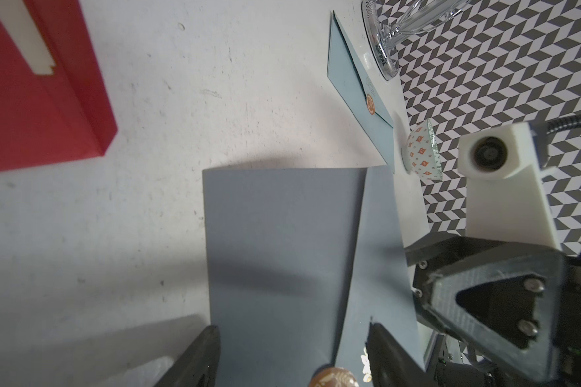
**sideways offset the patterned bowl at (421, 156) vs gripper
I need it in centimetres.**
right by 26.3 cm

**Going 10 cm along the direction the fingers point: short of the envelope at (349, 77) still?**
yes

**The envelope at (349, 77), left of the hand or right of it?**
right

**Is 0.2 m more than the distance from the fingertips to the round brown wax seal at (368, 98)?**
no

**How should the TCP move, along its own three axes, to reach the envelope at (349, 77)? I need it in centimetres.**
right by 8.9 cm, up by 9.5 cm, forward by 27.5 cm

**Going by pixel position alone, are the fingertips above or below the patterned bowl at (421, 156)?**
below

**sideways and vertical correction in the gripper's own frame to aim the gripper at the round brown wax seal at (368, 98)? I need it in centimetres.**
right by 13.2 cm, up by 6.9 cm

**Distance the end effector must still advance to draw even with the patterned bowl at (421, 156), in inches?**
13.9 in

